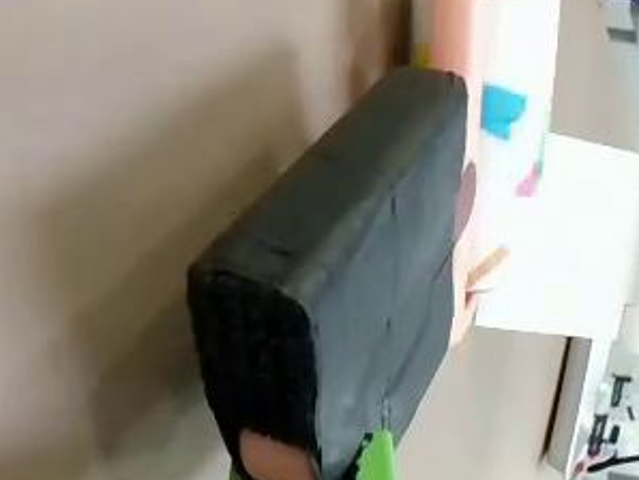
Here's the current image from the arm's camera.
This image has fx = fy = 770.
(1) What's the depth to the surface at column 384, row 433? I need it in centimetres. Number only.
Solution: 14.2
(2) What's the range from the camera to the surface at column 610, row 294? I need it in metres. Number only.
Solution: 0.393
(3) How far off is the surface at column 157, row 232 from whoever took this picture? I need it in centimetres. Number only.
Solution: 14.5
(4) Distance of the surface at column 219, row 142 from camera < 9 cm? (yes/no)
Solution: no
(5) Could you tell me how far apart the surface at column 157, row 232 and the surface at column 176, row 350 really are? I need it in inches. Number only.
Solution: 1.1
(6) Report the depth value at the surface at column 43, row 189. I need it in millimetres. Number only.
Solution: 117
